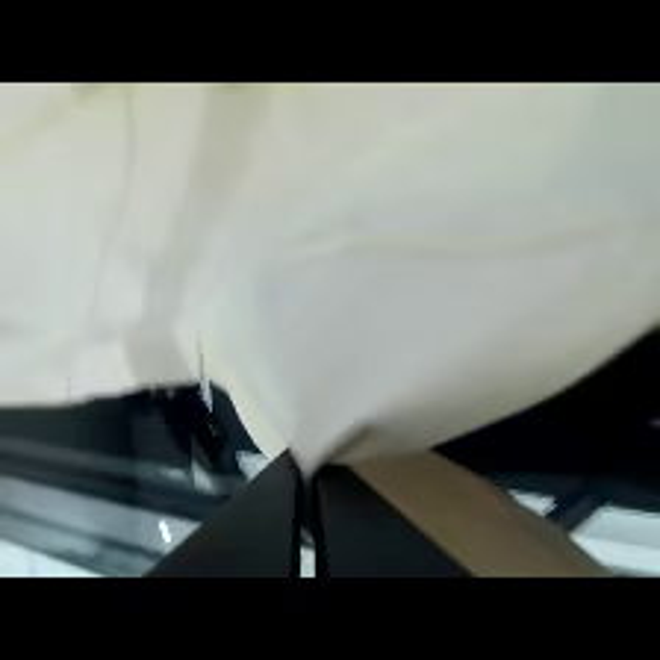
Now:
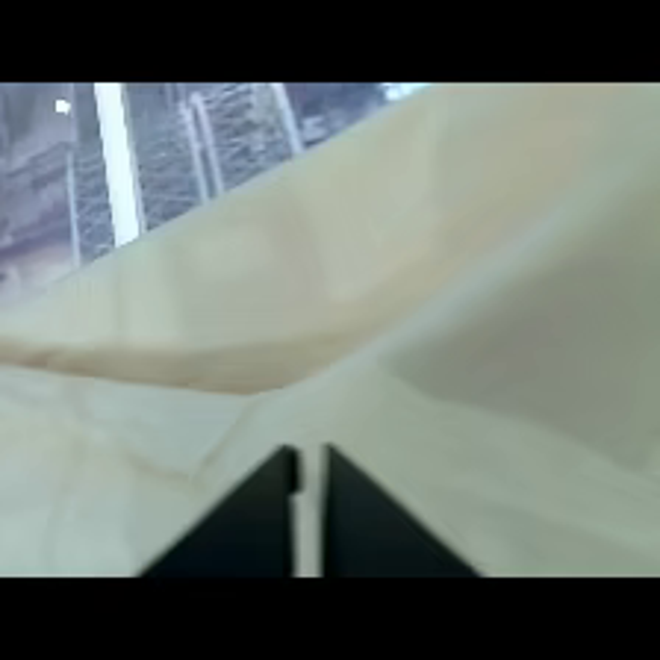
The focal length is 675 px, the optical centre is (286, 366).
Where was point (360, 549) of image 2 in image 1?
on the gripper
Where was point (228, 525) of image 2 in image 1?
on the gripper
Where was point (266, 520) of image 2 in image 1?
on the gripper
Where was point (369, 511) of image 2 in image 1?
on the gripper
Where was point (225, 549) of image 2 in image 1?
on the gripper
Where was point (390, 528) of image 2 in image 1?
on the gripper
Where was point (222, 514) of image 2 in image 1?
on the gripper
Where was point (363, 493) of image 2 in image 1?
on the gripper
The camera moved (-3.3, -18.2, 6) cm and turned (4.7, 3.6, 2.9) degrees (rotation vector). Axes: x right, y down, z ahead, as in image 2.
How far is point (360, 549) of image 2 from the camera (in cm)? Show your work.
Match in image 1: it moves with the camera, so can't triangulate
Depth by eye ≈ 11.9 cm
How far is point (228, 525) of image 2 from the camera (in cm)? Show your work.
Match in image 1: it moves with the camera, so can't triangulate
Depth by eye ≈ 11.8 cm
